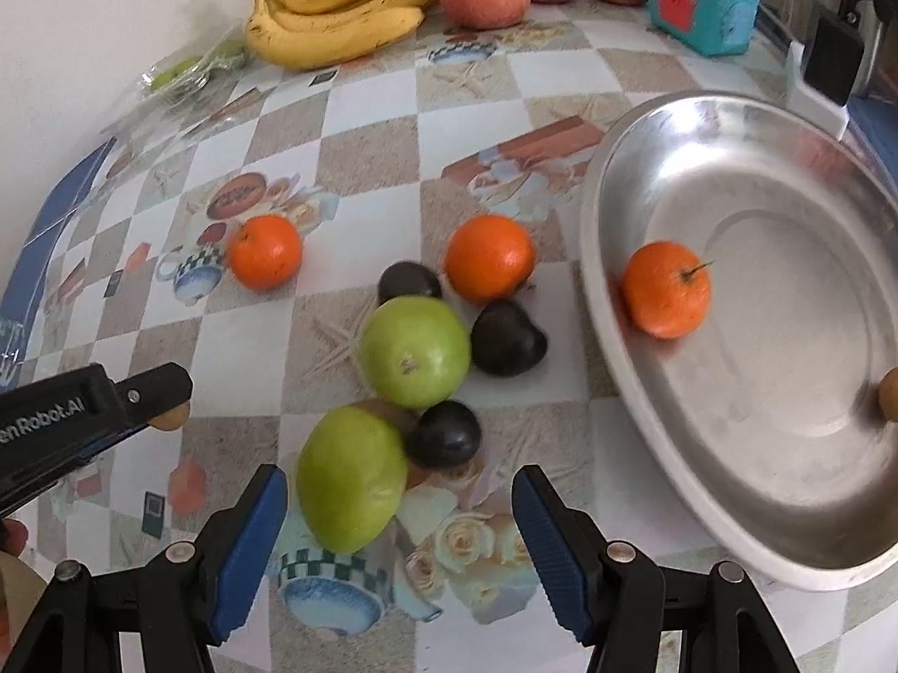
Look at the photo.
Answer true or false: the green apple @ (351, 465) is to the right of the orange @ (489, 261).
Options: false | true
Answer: false
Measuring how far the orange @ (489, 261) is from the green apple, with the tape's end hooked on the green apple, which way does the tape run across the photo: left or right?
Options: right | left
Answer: right
